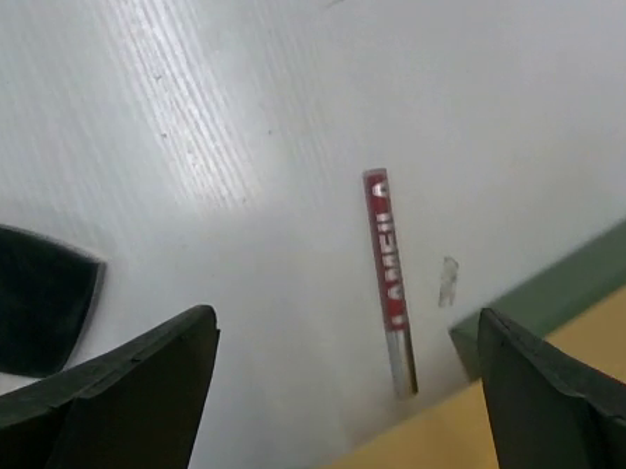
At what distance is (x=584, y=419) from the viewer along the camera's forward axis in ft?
0.238

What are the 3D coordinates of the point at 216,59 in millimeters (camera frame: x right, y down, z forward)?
(-51, -94, 302)

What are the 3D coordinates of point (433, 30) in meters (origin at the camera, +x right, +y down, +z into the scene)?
(0.071, -0.120, 0.319)

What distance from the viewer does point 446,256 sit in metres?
0.324

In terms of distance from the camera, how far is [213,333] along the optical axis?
0.492 ft

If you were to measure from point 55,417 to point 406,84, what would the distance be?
28.0 centimetres

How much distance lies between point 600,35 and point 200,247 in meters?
0.279

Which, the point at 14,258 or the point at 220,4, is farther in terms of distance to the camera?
the point at 220,4

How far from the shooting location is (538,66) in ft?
1.082

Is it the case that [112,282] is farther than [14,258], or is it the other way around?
[112,282]

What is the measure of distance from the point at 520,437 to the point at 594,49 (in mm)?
313

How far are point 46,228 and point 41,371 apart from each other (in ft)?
0.234

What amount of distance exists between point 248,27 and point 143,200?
0.109 metres

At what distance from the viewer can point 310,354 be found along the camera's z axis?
314mm

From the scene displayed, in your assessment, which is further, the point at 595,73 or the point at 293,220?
the point at 595,73

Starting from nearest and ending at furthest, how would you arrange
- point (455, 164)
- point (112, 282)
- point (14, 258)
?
point (14, 258) → point (112, 282) → point (455, 164)

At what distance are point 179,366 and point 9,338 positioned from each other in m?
0.189

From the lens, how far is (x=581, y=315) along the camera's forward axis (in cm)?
25.4

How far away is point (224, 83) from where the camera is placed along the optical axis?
0.995 feet

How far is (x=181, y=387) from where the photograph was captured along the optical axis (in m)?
0.124

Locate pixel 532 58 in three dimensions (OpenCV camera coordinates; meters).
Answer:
(0.136, -0.109, 0.329)

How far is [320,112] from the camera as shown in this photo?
1.020 feet

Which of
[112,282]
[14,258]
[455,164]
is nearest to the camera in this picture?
[14,258]
